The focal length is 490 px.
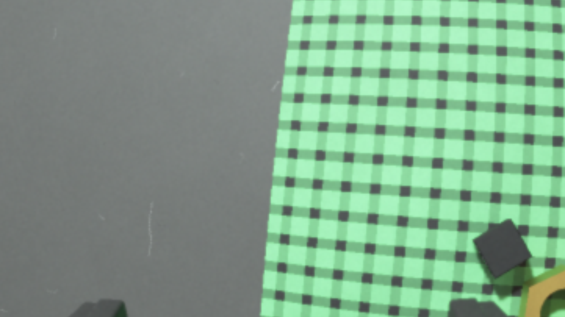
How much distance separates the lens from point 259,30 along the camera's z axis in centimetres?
29.2

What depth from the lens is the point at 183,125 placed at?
0.301m

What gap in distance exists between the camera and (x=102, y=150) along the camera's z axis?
32.1 centimetres

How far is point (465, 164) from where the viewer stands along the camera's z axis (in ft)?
0.789

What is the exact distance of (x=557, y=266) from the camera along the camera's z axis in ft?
0.711

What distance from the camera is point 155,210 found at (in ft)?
0.986

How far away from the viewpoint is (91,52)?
0.336 metres

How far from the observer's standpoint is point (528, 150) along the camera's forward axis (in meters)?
0.230
